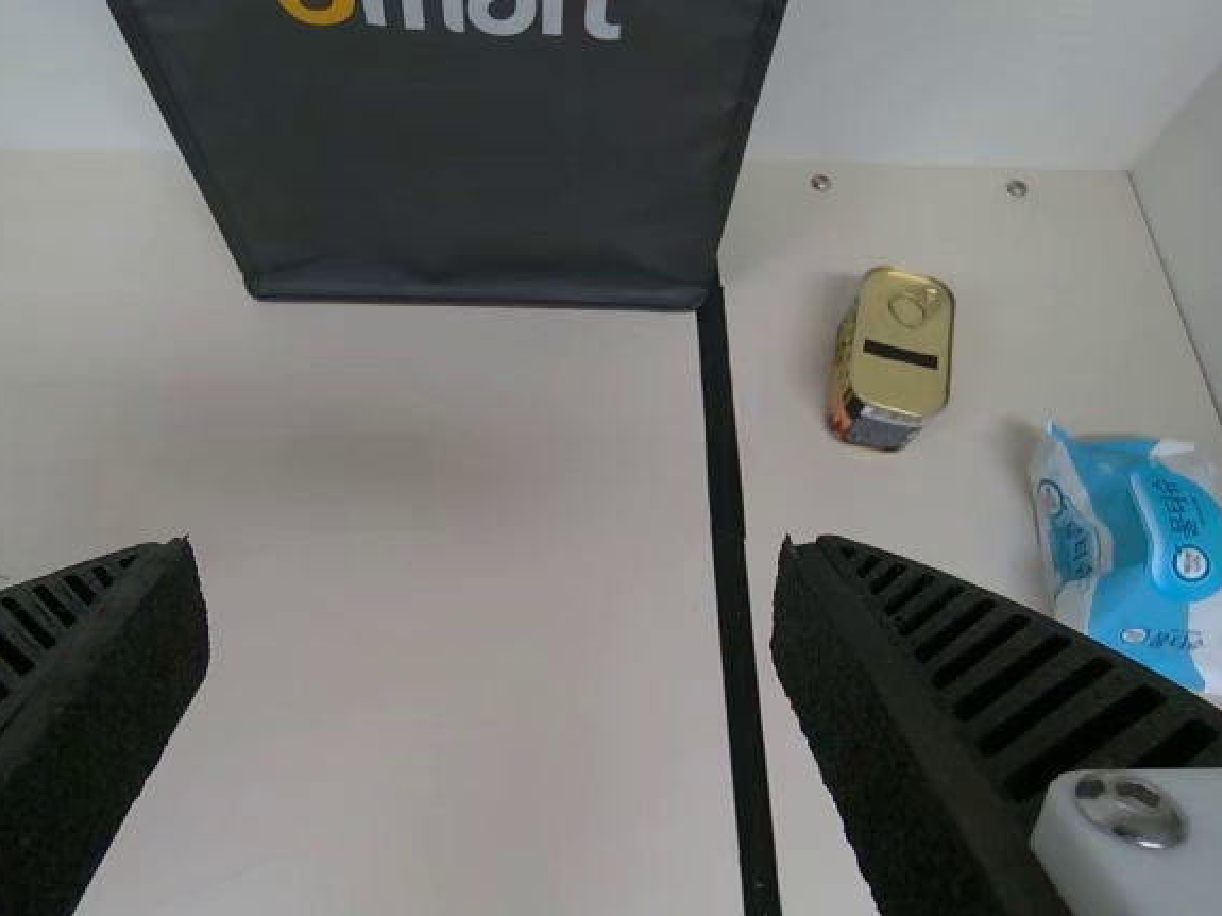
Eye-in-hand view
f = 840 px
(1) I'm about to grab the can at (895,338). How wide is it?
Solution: 0.062 m.
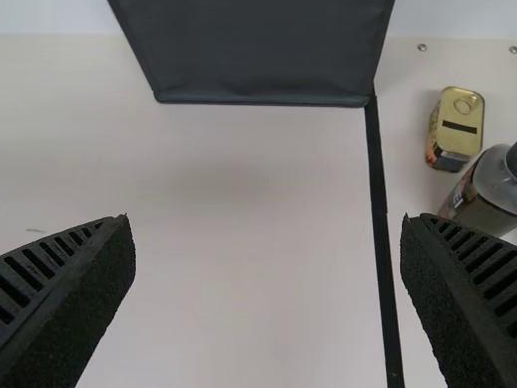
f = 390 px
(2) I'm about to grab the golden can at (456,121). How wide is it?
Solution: 0.064 m.
